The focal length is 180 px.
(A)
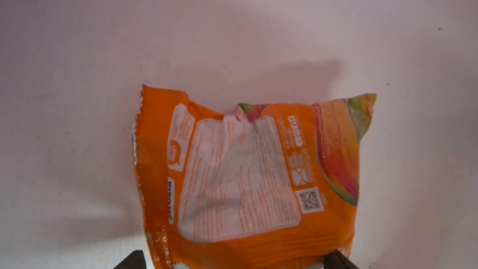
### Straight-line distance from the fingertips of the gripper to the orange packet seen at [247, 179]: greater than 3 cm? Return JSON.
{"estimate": true}

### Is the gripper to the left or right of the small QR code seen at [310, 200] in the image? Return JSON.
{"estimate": "left"}

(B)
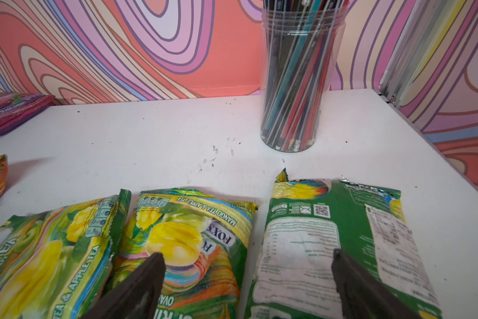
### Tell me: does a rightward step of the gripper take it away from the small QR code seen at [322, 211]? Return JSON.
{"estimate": false}

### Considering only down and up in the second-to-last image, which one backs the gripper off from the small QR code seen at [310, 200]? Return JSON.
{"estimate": "down"}

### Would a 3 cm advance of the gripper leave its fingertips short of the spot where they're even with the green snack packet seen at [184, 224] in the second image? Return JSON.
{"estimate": true}

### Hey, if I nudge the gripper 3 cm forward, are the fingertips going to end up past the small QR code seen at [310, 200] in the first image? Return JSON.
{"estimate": true}

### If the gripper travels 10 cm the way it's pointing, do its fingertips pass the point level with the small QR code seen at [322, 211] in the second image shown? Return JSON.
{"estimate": true}

